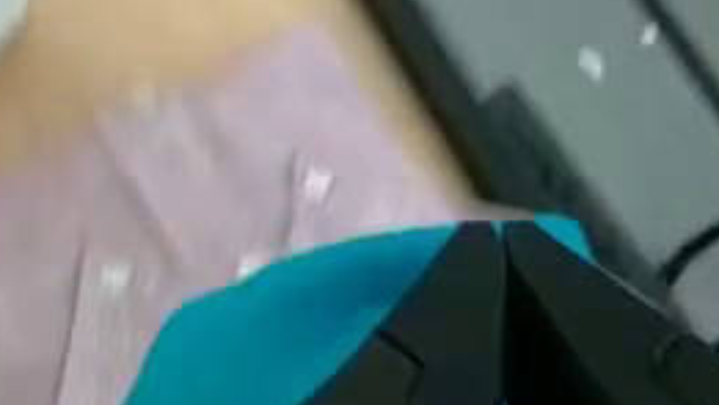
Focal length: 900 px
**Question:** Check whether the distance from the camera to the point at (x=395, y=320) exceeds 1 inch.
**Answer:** yes

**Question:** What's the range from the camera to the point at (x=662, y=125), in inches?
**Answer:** 65.6

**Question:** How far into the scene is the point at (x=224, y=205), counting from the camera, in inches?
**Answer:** 12.1

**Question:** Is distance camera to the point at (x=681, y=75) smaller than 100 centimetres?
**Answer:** no

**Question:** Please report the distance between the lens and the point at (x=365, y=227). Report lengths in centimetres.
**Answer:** 31.3

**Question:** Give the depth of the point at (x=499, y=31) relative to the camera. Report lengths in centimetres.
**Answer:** 162.2

